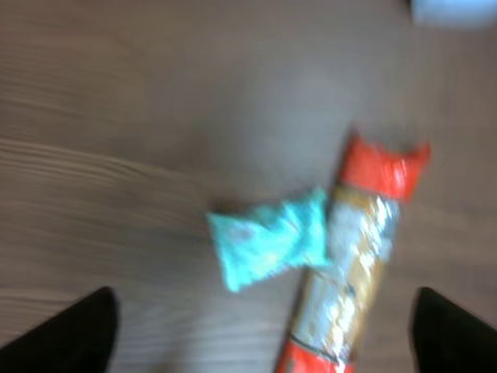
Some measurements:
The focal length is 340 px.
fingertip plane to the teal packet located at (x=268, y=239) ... 22.3 centimeters.
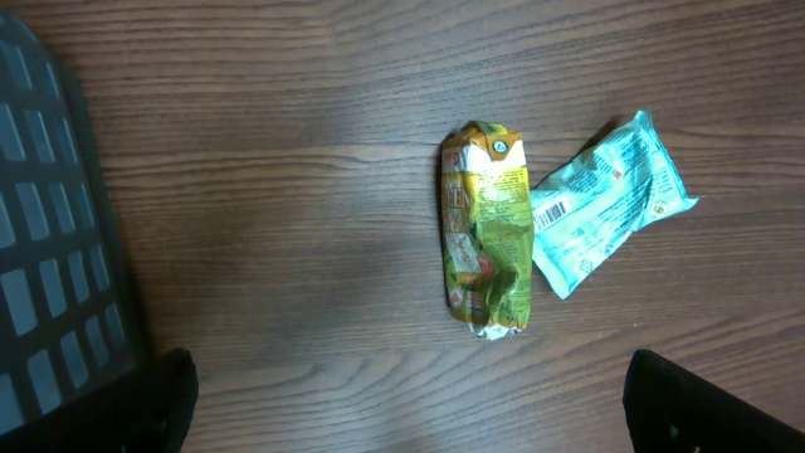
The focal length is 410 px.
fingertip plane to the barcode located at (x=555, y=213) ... 19.8 centimeters.
